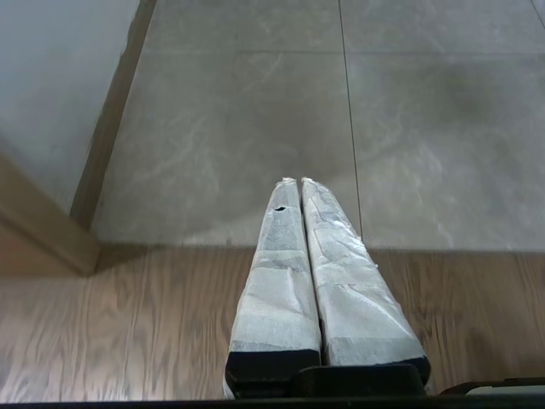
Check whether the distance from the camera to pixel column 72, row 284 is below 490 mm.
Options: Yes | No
No
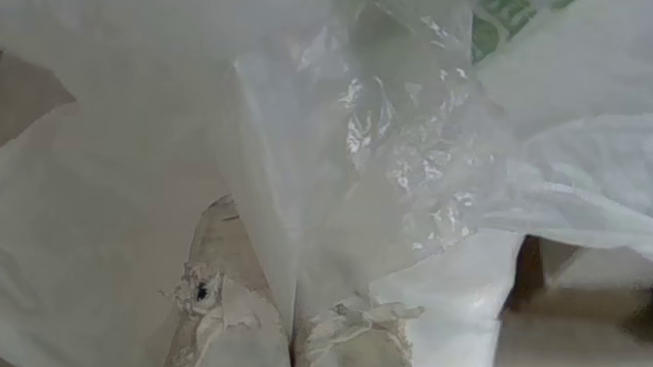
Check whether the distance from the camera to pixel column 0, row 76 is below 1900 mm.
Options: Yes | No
Yes
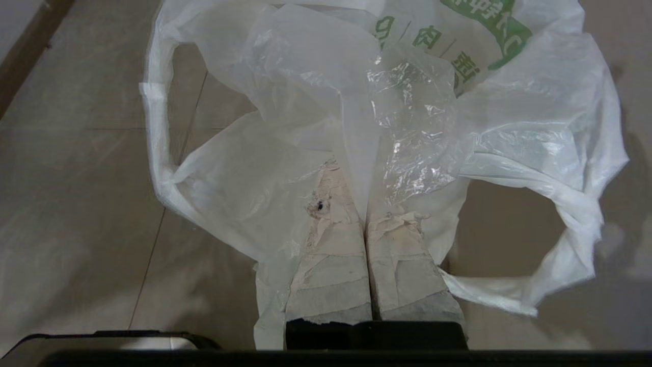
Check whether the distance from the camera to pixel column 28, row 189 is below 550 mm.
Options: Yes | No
No
